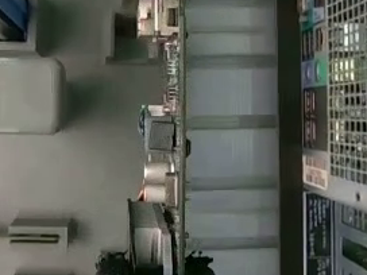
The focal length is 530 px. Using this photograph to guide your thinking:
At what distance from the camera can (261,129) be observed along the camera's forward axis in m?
0.355

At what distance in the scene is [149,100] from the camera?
34.1cm

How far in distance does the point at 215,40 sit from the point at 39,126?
0.181 metres

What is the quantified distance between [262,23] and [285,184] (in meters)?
0.105

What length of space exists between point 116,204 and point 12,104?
0.158m

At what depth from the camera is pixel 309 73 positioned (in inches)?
12.84

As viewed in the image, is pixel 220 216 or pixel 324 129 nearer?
pixel 324 129

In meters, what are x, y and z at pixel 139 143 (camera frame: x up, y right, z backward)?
(-0.004, -0.029, -0.341)

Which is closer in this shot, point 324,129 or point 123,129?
point 324,129

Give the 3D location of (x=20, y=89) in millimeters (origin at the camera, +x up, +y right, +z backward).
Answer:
(18, -61, -193)

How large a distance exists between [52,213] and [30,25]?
0.120 meters

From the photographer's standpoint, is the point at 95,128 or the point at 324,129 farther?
the point at 95,128

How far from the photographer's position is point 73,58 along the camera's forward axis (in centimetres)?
33.3

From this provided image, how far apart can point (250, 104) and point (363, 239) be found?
4.38 inches

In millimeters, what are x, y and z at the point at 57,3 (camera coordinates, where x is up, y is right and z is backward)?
(86, -81, -331)

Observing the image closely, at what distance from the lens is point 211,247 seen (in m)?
0.355

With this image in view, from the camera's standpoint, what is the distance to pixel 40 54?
12.26 inches

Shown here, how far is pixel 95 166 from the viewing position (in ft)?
1.107

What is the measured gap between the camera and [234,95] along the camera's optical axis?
1.155 feet

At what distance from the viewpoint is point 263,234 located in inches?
14.08

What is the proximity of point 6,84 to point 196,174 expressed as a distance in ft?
0.594
